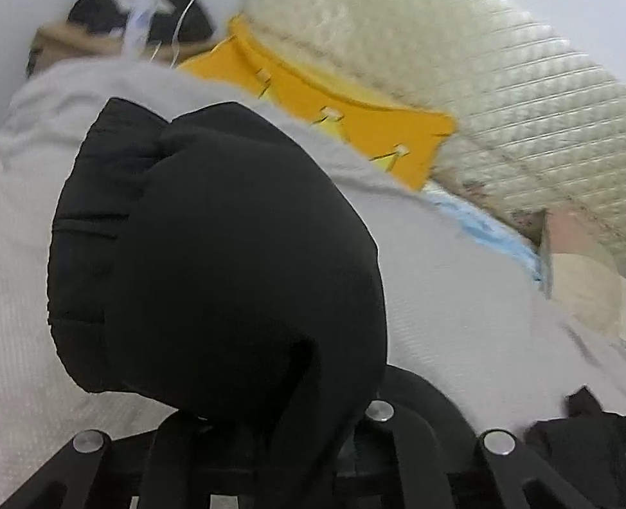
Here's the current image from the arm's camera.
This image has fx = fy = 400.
Operator: Depth order question: does the point @ x=205, y=269 come after the spot at x=5, y=352 going away from the camera? Answer yes or no.
Robot: no
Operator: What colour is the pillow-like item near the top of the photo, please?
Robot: Yellow-orange
Operator: How far is the spot at x=394, y=99 located from the point @ x=205, y=269 in millimeters? Just the number.
Robot: 954
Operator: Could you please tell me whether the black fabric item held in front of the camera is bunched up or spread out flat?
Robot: Bunched up
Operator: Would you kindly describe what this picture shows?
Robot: A black gripper is holding a dark piece of fabric above a bed with a pale cover, with a yellow-orange pillow and a quilted, shiny headboard-like surface behind it.
Operator: between the spot at x=33, y=311 and the spot at x=386, y=224 which is further from camera
Robot: spot at x=386, y=224
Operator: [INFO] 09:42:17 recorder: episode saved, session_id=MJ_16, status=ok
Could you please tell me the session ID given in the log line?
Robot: The session ID is MJ_16.
